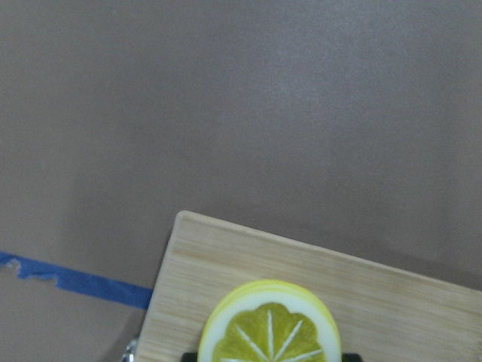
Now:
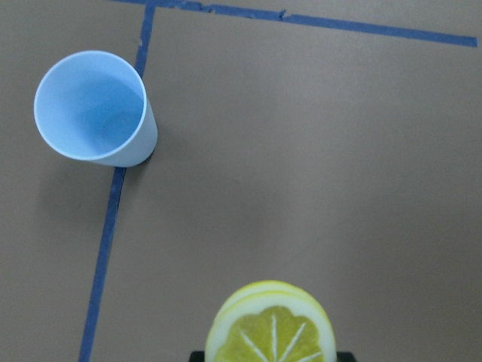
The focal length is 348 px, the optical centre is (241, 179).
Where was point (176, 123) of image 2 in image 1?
out of view
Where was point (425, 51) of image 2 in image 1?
out of view
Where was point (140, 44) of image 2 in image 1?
out of view
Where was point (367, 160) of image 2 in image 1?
out of view
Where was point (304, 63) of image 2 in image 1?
out of view
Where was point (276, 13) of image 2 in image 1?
out of view
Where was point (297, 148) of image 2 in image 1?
out of view
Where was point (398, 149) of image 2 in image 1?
out of view
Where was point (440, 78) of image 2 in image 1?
out of view
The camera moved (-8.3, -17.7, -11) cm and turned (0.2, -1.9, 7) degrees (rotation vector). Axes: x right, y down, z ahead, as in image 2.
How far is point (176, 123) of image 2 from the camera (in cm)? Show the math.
Match in image 1: out of view, so can't triangulate
Depth by eye ≈ 32.2 cm
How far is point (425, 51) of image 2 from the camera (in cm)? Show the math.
Match in image 1: out of view, so can't triangulate
Depth by eye ≈ 33.6 cm
